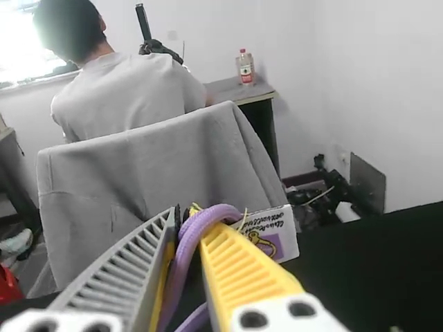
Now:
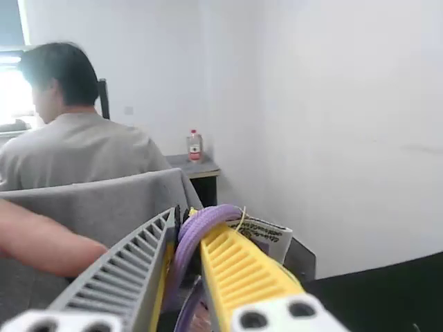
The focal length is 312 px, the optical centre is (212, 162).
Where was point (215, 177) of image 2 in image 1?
[270, 100]
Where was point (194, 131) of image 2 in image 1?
[243, 50]
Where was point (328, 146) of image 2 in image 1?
[404, 51]
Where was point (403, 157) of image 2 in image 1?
out of view
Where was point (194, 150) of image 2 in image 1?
[245, 72]
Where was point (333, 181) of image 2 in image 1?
[408, 93]
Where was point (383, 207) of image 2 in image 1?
out of view
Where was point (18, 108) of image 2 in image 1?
hidden
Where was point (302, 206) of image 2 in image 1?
[369, 123]
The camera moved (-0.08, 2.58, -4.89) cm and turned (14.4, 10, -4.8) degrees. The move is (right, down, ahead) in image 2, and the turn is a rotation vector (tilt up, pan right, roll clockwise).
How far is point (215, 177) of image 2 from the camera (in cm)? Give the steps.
In image 1: (270, 100)
Lens distortion: small
Without the rotation = (270, 100) rotated by (-14.4, -10, 4.8) degrees = (216, 182)
Shift in y = 182 − 177 = 5 px, too small to triangulate
Estimated depth ≈ 204.3 cm
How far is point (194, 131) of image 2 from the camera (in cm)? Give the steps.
In image 1: (243, 50)
Lens distortion: small
Without the rotation = (243, 50) rotated by (-14.4, -10, 4.8) degrees = (194, 134)
Shift in y = 134 − 131 = 3 px, too small to triangulate
Estimated depth ≈ 215.8 cm
